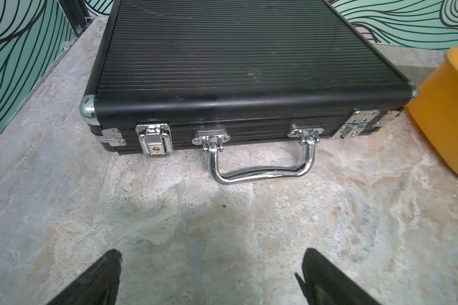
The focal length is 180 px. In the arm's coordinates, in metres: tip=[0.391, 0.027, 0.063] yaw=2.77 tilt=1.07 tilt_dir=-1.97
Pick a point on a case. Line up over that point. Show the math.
Case: pixel (235, 56)
Going straight down, the gripper lands at: (208, 265)
Error right in the image ≈ 0.025 m
Error up in the image ≈ 0.160 m
Image right, in the arm's axes = (cos(yaw), sin(yaw)) = (cos(2.77), sin(2.77)) = (-0.932, 0.363)
Image up, in the arm's axes = (-sin(yaw), cos(yaw)) = (-0.363, -0.932)
Move = error right × image right + error up × image up = 0.025 × (-0.932, 0.363) + 0.160 × (-0.363, -0.932) = (-0.081, -0.140) m
New position = tip + move = (0.391, 0.027) + (-0.081, -0.140) = (0.310, -0.113) m
Length of the move = √((-0.081)² + (-0.140)²) = 0.162 m
Lined up before the move (within 0.02 m)? 0.162 ≥ 0.02, so no
